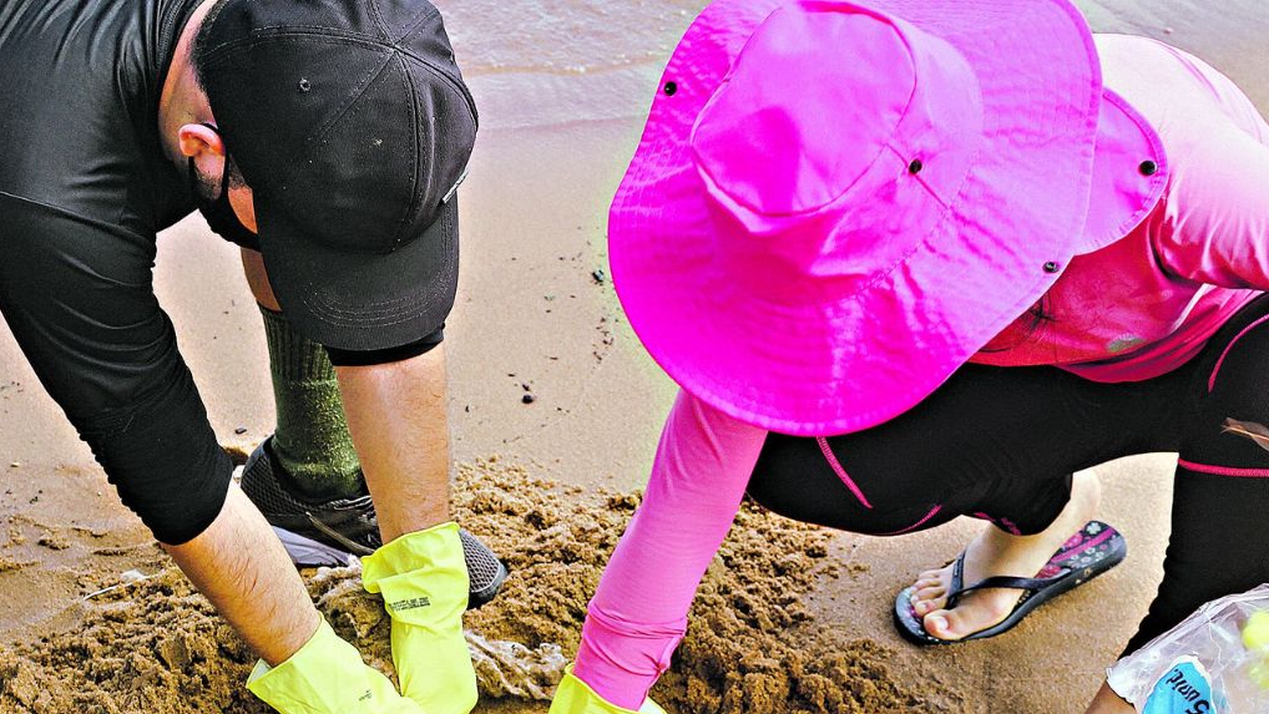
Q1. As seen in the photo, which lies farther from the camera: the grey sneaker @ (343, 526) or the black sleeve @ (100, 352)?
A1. My answer is the grey sneaker.

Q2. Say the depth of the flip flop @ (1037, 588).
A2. About 1.56 m from the camera.

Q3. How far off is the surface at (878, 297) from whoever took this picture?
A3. Roughly 1.13 m.

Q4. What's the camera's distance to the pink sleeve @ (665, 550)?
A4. 1.36 m.

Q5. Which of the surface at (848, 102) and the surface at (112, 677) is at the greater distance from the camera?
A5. The surface at (112, 677).

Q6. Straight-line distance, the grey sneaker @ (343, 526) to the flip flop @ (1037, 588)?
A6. I'd say 0.64 m.

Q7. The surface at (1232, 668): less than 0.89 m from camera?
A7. no

